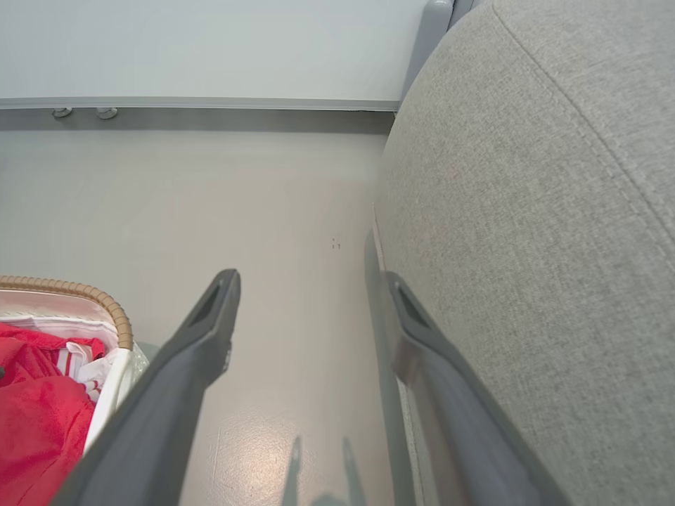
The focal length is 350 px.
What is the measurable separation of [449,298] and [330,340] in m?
0.24

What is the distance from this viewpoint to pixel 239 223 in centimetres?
51.4

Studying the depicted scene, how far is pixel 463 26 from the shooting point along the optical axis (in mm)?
265

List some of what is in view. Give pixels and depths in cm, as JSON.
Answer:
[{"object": "red-striped white cuff", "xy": [70, 359], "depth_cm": 29.8}]

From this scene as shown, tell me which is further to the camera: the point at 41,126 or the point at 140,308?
the point at 41,126

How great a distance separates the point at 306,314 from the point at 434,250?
248mm

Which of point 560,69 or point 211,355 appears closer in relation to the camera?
point 211,355

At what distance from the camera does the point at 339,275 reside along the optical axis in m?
0.48

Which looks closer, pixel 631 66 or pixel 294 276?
pixel 631 66

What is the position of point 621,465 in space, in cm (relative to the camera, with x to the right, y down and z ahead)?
(9.2, 6.9, 11.9)

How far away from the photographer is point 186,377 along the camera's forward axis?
0.07 metres

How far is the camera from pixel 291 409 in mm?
378

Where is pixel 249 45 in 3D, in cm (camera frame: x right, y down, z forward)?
(-13.0, -31.1, 49.8)

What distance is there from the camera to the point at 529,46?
20.7 centimetres

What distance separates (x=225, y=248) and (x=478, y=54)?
0.38 meters

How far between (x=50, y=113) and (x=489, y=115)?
2.639ft

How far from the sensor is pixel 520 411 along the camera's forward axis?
15.4 centimetres

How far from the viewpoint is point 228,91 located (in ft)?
1.82
